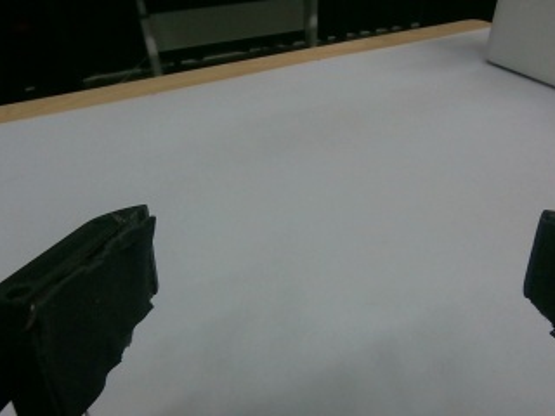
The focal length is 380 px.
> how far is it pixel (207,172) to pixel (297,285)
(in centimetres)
12.5 centimetres
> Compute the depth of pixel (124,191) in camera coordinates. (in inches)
10.8 inches
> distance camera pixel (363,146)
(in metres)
0.308 metres
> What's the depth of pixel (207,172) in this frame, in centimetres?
28.8 centimetres
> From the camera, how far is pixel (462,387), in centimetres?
15.8 centimetres
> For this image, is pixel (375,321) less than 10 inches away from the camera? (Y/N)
Y
